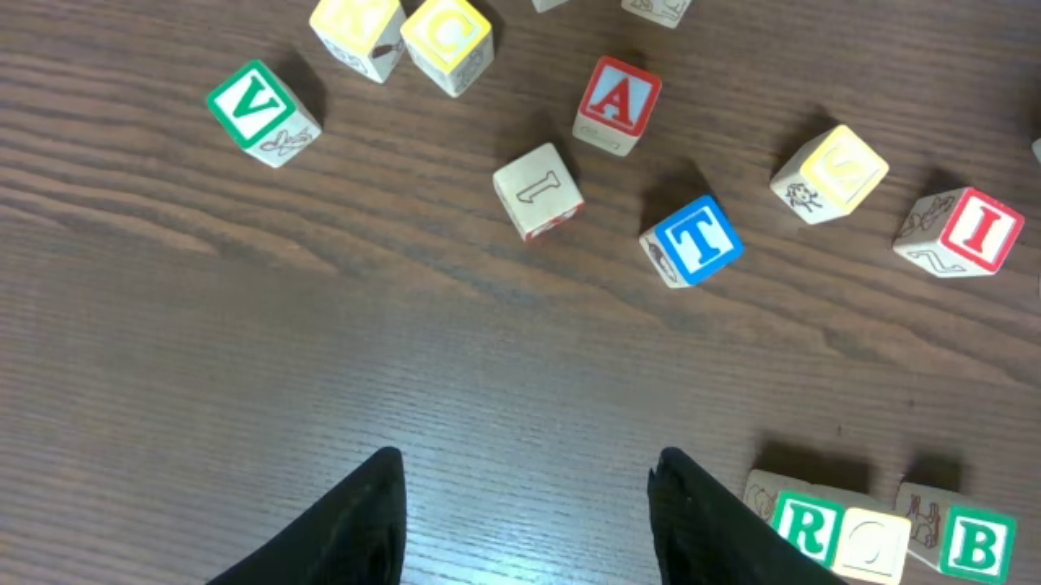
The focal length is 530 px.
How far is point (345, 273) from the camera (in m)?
0.256
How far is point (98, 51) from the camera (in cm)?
25.6
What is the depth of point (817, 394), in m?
0.258
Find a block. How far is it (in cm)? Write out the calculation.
Position in the image: (262, 114)
Edge pixels: (234, 139), (292, 93)
Size in the image = √((292 − 234)² + (139 − 93)²) = 74 px
True size ≈ 3.1 cm
Distance = focal length × true size ÷ size in the image = 530 × 3.1 ÷ 74 = 22.2 cm
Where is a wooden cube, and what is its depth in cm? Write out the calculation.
Position in the image: (537, 189)
Edge pixels: (518, 158), (556, 224)
Size in the image = √((556 − 518)² + (224 − 158)²) = 76 px
True size ≈ 3.3 cm
Distance = focal length × true size ÷ size in the image = 530 × 3.3 ÷ 76 = 23.0 cm
